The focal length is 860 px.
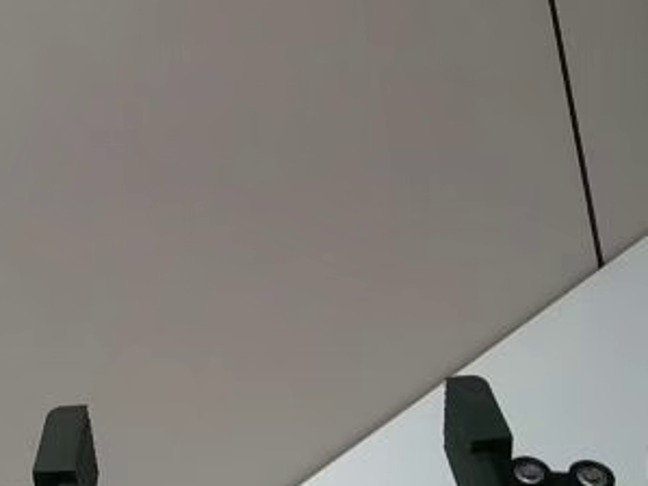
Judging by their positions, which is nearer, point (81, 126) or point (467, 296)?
point (81, 126)

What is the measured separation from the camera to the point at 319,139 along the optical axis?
0.387m

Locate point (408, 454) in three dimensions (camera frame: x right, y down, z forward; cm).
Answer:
(3.8, 9.8, 42.0)

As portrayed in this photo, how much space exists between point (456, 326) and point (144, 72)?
220 millimetres

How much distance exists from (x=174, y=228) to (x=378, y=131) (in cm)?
11.2

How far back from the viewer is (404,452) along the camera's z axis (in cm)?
42.2

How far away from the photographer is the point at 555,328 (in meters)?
0.481

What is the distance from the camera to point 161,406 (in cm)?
36.7

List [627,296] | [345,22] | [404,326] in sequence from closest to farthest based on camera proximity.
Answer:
[345,22] < [404,326] < [627,296]

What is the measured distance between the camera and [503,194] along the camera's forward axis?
464 mm

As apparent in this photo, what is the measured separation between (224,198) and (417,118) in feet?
0.365

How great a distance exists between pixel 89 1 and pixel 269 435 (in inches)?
8.28

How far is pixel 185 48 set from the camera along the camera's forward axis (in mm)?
339

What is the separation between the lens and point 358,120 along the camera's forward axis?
39.8cm

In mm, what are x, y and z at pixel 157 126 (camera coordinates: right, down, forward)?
(-68, -47, 339)

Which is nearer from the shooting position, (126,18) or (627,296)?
(126,18)

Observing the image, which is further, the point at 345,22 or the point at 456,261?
the point at 456,261

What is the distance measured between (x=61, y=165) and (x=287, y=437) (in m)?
0.170

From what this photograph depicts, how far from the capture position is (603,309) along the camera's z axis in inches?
19.27

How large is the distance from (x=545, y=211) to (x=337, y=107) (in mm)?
156

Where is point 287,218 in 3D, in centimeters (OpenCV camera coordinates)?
(-1.7, -1.2, 38.6)

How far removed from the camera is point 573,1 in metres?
0.466

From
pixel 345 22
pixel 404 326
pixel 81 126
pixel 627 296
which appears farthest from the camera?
pixel 627 296
